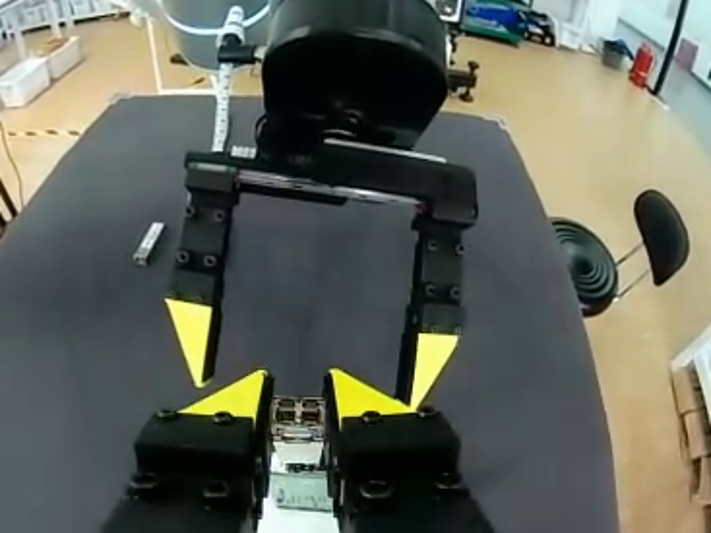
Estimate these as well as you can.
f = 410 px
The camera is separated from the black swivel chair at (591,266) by 90.8 centimeters.
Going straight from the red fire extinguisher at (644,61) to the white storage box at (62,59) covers 523.7 centimeters.
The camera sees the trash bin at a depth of 302.9 centimeters.
